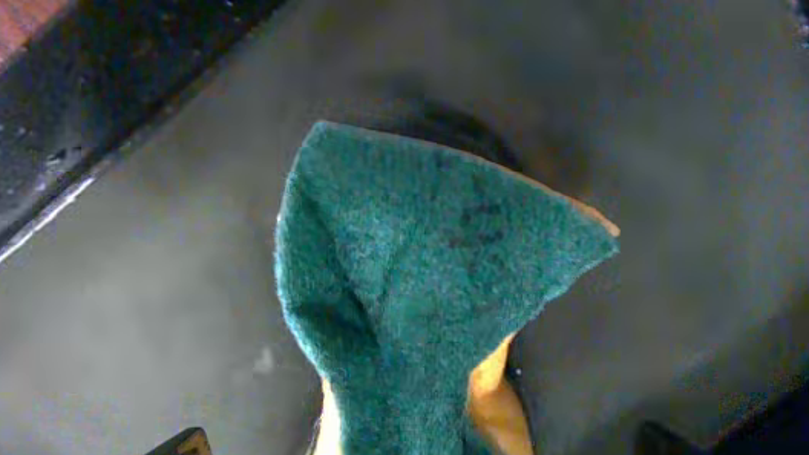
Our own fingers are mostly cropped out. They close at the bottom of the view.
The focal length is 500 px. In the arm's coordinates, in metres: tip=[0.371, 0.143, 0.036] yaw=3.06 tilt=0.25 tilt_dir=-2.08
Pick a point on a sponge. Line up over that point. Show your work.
Sponge: pixel (411, 307)
Going straight down, the gripper lands at: (414, 415)
Offset right in the picture ≈ 0.000 m
Offset up in the picture ≈ 0.024 m
Picture right, in the arm's axes = (cos(yaw), sin(yaw)) = (cos(3.06), sin(3.06)) = (-0.997, 0.082)
Picture up, in the arm's axes = (-sin(yaw), cos(yaw)) = (-0.082, -0.997)
Move = offset right · picture right + offset up · picture up = 0.000 · (-0.997, 0.082) + 0.024 · (-0.082, -0.997) = (-0.002, -0.024) m
New position = tip + move = (0.371, 0.143) + (-0.002, -0.024) = (0.369, 0.119) m
Length of the move = √((-0.002)² + (-0.024)²) = 0.024 m
Lined up before moving (within 0.02 m)? 0.024 ≥ 0.02, so no
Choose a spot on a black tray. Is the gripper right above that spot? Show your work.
Black tray: pixel (120, 320)
Going straight down, the gripper lands at: (414, 415)
Offset right in the picture ≈ -0.073 m
Offset up in the picture ≈ 0.014 m
Picture right, in the arm's axes = (cos(yaw), sin(yaw)) = (cos(3.06), sin(3.06)) = (-0.997, 0.082)
Picture up, in the arm's axes = (-sin(yaw), cos(yaw)) = (-0.082, -0.997)
Move = offset right · picture right + offset up · picture up = -0.073 · (-0.997, 0.082) + 0.014 · (-0.082, -0.997) = (0.072, -0.020) m
New position = tip + move = (0.371, 0.143) + (0.072, -0.020) = (0.443, 0.123) m
Length of the move = √(0.072² + (-0.020)²) = 0.075 m
Lined up (within 0.02 m)? 0.075 ≥ 0.02, so no
